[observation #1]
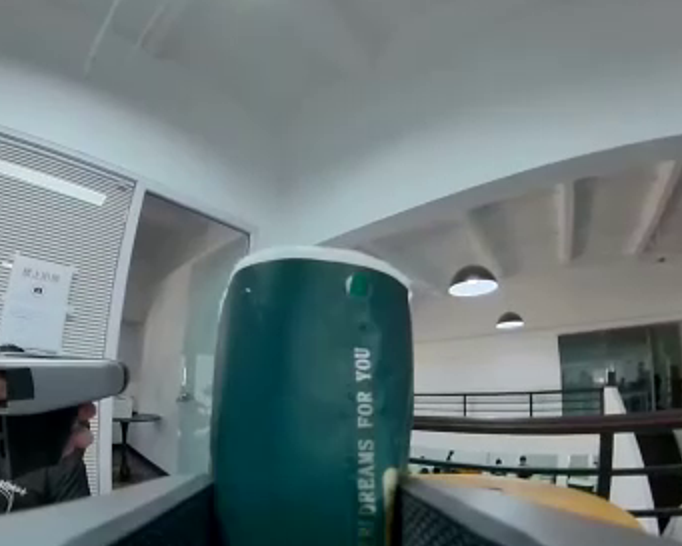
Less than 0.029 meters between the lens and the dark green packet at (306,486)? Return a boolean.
false

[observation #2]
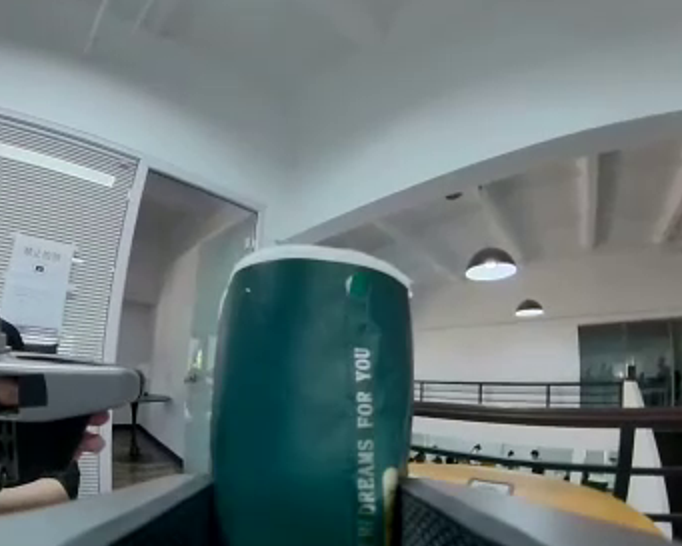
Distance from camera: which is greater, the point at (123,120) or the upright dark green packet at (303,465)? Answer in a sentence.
Between the point at (123,120) and the upright dark green packet at (303,465), the greater distance from the camera belongs to the point at (123,120).

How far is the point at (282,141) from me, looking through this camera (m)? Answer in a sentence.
Relative to the camera, the point at (282,141) sits at a depth of 2.36 meters.

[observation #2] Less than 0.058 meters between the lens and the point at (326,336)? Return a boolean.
false

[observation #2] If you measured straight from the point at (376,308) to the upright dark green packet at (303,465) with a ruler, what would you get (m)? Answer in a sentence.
The real-world distance between the point at (376,308) and the upright dark green packet at (303,465) is approximately 0.05 meters.

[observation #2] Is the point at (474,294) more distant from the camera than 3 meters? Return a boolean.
true

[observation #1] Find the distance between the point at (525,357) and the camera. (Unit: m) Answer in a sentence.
From the lens, the point at (525,357) is about 5.00 meters away.

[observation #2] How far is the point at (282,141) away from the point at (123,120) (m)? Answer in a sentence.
Between the point at (282,141) and the point at (123,120), the distance is 1.20 meters.

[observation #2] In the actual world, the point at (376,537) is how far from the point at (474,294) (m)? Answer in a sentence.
Taking depth into account, the point at (376,537) and the point at (474,294) are 6.35 meters apart.

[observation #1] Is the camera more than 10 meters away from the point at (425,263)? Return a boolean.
false

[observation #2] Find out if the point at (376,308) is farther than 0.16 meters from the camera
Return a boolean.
false

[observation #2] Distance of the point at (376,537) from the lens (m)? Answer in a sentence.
The camera's distance to the point at (376,537) comes out to 0.07 meters.

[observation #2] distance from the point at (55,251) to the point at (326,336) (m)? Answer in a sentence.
The distance separating the point at (55,251) and the point at (326,336) is roughly 1.66 meters.

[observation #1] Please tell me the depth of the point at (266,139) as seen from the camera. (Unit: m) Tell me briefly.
The point at (266,139) sits 2.47 meters from the camera.

